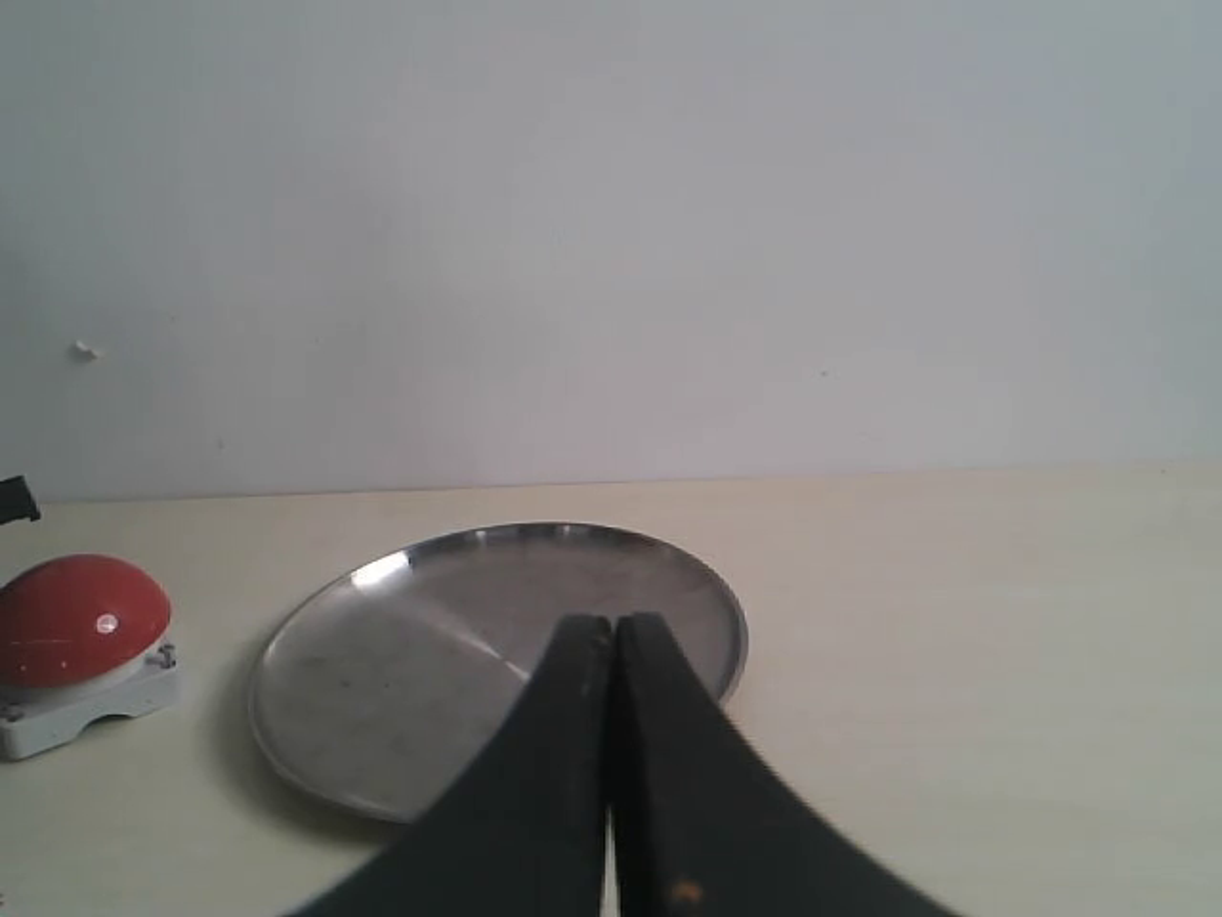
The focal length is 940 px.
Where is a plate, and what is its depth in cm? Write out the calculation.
Position in the image: (480, 652)
Endpoints: (258, 741), (709, 568)
Size in the image = √((709 - 258)² + (741 - 568)²) = 483 px
True size ≈ 24.8 cm
Distance from the camera = focal length × true size / size in the image = 940 × 24.8 / 483 = 48.3 cm
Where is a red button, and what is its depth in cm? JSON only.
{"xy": [77, 640], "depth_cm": 44.8}
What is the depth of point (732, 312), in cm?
64.7
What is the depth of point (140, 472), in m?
0.714
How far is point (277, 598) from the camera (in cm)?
57.6
